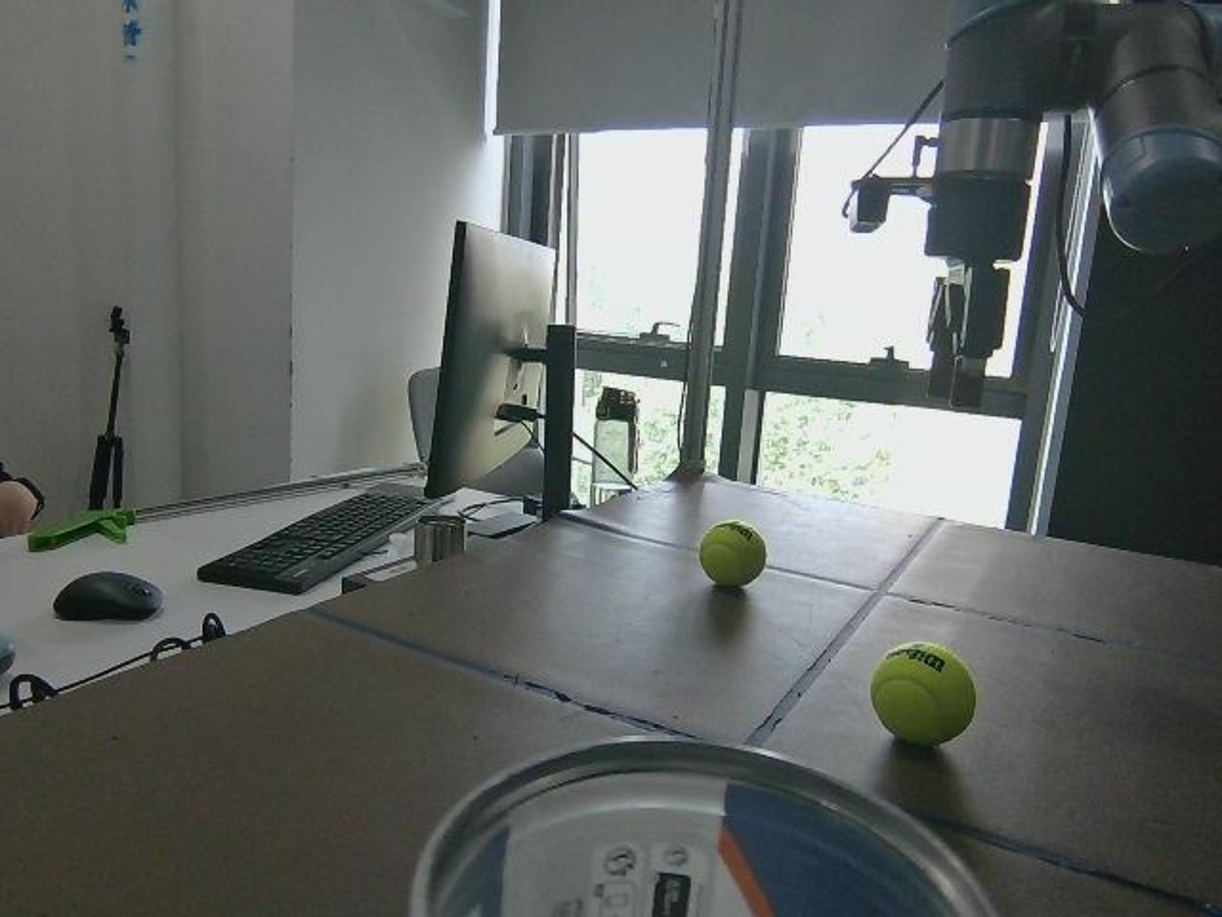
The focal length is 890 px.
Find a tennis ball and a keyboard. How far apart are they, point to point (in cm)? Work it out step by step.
Tennis ball: pixel (923, 688), depth ≈ 57.2 cm
Keyboard: pixel (325, 543), depth ≈ 121.0 cm
Difference across the image ≈ 59.1 cm
Depth difference = 121.0 − 57.2 = 63.8 cm
Straight-line distance = √(difference across the image² + depth difference²) = √(59.1² + 63.8²) = 87.0 cm
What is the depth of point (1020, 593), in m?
0.94
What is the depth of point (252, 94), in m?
2.18
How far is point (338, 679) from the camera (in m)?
0.63
